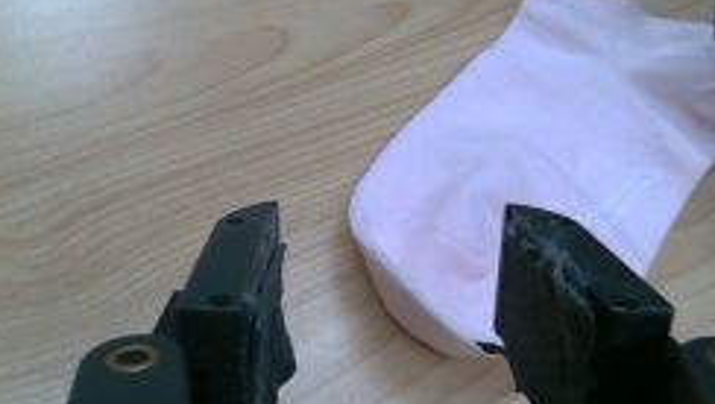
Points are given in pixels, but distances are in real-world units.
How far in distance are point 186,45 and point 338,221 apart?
7.2cm

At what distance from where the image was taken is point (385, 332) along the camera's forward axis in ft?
0.500

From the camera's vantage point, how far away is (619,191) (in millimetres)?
200

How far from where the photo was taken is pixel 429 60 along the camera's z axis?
0.216 m

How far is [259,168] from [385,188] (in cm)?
3.4

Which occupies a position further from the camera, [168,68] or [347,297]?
[168,68]

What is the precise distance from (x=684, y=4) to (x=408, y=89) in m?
0.157

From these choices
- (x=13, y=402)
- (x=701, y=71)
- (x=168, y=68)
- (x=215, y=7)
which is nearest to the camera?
(x=13, y=402)

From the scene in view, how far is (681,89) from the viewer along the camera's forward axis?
0.768ft

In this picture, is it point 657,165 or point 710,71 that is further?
point 710,71

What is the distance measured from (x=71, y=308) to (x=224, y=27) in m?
0.102

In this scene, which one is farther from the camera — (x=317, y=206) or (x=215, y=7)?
(x=215, y=7)

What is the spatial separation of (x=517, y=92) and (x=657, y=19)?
0.085 meters

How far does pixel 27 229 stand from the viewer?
14.1 centimetres

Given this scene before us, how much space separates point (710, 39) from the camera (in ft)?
0.825

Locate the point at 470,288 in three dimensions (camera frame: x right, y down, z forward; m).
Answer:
(0.028, 0.022, 0.159)

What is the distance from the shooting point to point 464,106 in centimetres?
20.3

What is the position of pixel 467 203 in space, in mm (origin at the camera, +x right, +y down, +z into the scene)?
(30, 1, 176)

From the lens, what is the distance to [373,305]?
0.512 feet

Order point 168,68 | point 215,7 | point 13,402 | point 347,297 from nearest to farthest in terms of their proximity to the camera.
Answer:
point 13,402, point 347,297, point 168,68, point 215,7

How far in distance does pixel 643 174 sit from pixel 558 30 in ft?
0.217

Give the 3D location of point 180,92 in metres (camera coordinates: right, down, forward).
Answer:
(-0.050, -0.030, 0.178)

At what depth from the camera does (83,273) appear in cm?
13.9
